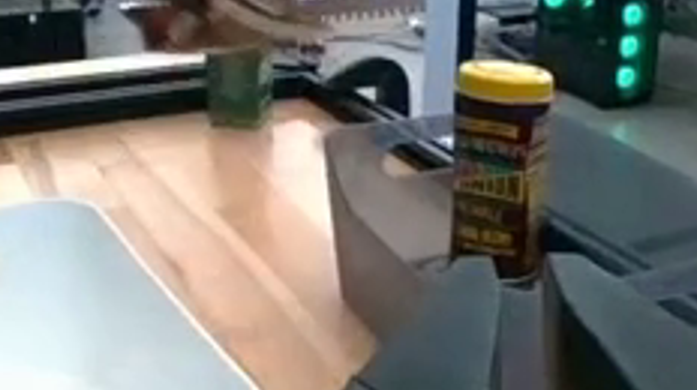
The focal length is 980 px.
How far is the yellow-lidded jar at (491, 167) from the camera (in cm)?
51.8
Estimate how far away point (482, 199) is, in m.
0.525
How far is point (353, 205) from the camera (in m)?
0.469
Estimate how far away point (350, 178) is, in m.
0.505
